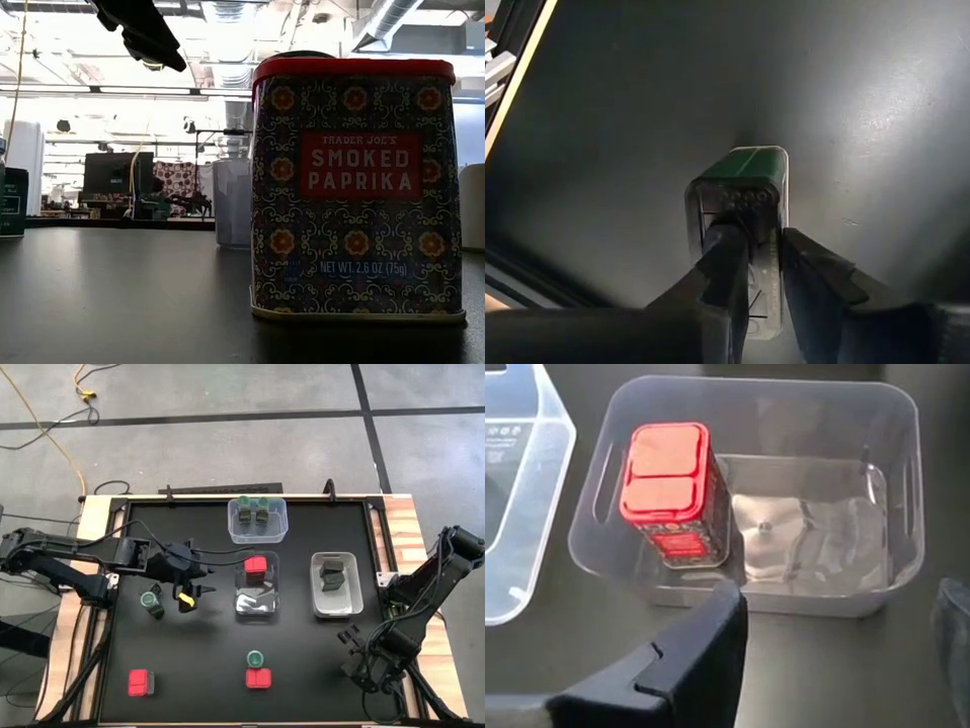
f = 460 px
How far from the tips of my gripper is the red tin seen at x=670, y=491? A rough figure will do. Spell it out. seven inches
